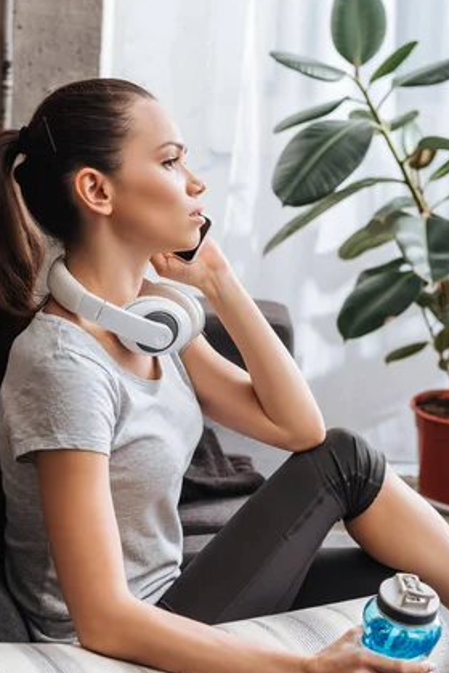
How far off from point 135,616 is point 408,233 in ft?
4.88

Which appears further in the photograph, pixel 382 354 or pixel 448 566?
pixel 382 354

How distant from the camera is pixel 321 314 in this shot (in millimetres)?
3229

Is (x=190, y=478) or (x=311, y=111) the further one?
(x=311, y=111)

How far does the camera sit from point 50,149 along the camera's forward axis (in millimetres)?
1362

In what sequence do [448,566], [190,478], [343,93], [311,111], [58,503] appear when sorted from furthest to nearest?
1. [343,93]
2. [311,111]
3. [190,478]
4. [448,566]
5. [58,503]

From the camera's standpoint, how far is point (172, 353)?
1.42 metres

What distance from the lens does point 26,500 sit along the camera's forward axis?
1.32 m

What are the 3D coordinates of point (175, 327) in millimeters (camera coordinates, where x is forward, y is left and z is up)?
(1366, 54, 10)

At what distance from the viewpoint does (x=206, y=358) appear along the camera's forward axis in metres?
1.62

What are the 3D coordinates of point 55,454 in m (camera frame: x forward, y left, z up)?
(1.19, 0.16, -0.11)

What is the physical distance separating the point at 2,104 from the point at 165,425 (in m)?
1.46

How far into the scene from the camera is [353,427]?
10.8 ft

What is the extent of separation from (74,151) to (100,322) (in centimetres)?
19

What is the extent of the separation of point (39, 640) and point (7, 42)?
1.61 meters

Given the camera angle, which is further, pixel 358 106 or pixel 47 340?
pixel 358 106

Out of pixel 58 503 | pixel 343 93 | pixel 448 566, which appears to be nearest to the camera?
pixel 58 503

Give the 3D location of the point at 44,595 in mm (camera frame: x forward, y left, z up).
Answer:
(1353, 199, -285)

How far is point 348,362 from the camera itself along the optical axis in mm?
3252

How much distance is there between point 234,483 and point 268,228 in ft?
4.18

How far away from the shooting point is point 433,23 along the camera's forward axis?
310 centimetres

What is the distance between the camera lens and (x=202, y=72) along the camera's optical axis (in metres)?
3.10

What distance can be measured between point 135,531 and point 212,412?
273 mm
